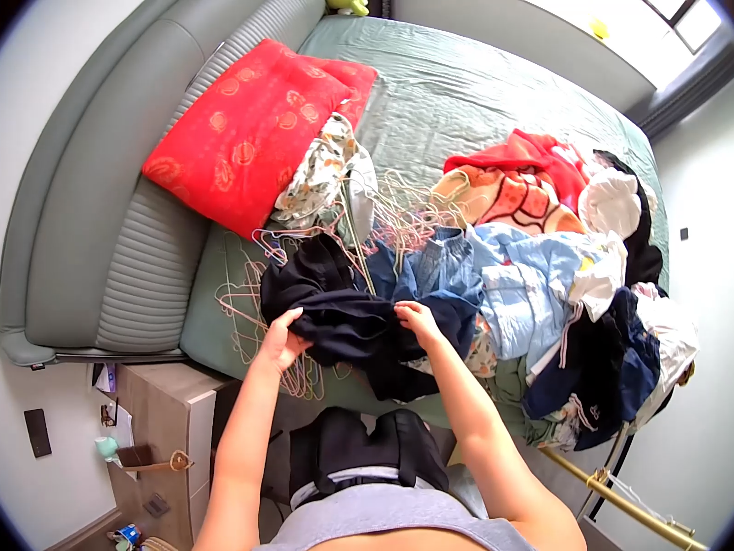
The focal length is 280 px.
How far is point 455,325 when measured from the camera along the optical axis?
0.71m

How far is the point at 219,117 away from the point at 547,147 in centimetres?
111.1

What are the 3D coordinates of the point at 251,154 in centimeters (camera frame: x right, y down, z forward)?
(-32.5, -34.1, 69.5)

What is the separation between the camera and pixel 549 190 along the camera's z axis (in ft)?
2.46

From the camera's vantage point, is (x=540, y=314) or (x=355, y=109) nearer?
(x=540, y=314)

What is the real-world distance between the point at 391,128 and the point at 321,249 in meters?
0.55

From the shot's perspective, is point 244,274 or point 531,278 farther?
point 244,274

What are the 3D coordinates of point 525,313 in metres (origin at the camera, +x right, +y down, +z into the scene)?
(0.429, 0.103, 0.677)

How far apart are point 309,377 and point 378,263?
0.40 meters

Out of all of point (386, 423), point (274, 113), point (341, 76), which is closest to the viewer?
point (386, 423)

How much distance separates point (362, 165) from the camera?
2.822ft

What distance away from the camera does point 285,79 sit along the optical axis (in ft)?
2.43

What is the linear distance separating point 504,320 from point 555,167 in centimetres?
61.4

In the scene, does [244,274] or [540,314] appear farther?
[244,274]

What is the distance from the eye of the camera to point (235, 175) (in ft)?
2.27

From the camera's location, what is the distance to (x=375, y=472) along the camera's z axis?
1.292 feet

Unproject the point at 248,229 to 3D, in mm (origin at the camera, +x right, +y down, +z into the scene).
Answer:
(-357, -138, 792)

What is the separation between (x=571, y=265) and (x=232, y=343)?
1.05 metres

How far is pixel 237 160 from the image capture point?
2.230 ft

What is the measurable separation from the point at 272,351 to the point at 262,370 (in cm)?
3.6

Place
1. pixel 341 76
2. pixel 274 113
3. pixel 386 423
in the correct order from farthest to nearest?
1. pixel 341 76
2. pixel 274 113
3. pixel 386 423

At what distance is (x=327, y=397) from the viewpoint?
0.87 meters

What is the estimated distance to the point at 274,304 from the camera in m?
0.75
